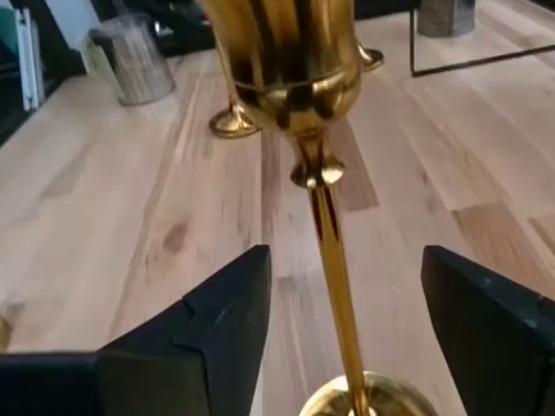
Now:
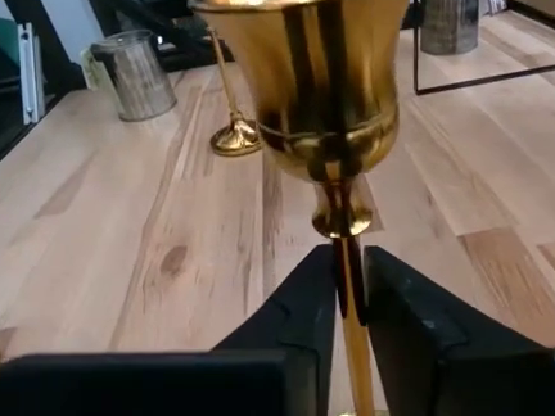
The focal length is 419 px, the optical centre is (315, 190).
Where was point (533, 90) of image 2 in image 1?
[528, 71]
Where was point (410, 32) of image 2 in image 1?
[406, 15]
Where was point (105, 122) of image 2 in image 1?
[105, 107]
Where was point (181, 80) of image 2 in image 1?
[180, 65]
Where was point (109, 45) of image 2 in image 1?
[108, 29]
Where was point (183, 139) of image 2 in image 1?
[182, 122]
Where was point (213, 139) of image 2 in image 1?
[212, 122]
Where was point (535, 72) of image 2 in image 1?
[530, 53]
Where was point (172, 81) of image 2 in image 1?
[171, 66]
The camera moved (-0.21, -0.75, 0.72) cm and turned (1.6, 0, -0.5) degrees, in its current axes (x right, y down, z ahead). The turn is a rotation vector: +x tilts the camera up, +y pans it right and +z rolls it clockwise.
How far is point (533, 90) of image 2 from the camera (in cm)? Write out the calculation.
In image 1: (528, 71)
Lens distortion: small
Without the rotation = (528, 71) rotated by (-1.6, 0, 0.5) degrees = (527, 85)
Shift in x = 527 − 533 = -6 px, too small to triangulate
Estimated depth ≈ 43.9 cm
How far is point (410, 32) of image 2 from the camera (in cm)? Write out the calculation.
In image 1: (406, 15)
Lens distortion: small
Without the rotation = (406, 15) rotated by (-1.6, 0, 0.5) degrees = (406, 29)
Shift in x = 406 − 410 = -4 px, too small to triangulate
Estimated depth ≈ 65.4 cm
